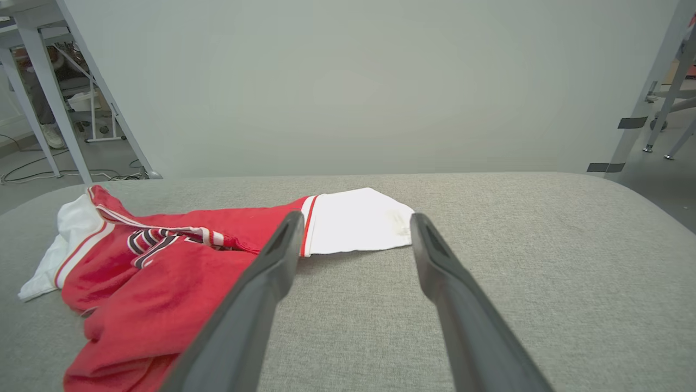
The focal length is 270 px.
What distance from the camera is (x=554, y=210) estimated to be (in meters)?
0.31

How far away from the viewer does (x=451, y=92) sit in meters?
0.51

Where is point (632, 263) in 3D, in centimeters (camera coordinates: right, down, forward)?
(26.4, 6.4, 23.4)

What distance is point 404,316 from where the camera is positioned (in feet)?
0.69

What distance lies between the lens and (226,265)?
207 mm

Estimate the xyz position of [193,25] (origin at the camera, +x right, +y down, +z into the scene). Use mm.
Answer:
(-321, -353, 543)

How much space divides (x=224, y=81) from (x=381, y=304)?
1.969 feet

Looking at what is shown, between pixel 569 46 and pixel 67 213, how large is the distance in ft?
2.55

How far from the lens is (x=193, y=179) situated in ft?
1.54

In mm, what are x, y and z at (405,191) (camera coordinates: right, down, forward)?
(81, -4, 368)

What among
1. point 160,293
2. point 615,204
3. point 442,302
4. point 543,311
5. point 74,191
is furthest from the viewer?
point 74,191

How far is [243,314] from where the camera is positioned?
0.06m

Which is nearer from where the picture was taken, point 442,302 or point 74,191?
point 442,302

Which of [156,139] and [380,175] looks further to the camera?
[156,139]

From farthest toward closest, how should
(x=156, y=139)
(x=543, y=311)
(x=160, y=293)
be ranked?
1. (x=156, y=139)
2. (x=543, y=311)
3. (x=160, y=293)

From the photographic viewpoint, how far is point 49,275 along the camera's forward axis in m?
0.28

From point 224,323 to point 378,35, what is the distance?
0.54 metres

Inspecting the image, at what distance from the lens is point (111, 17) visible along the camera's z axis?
0.57 meters

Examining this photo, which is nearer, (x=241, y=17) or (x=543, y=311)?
(x=543, y=311)

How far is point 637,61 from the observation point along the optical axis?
411 millimetres

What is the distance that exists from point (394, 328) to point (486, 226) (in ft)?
0.53

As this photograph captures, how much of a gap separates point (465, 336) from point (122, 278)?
0.29 m

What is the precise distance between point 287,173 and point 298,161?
0.05 metres
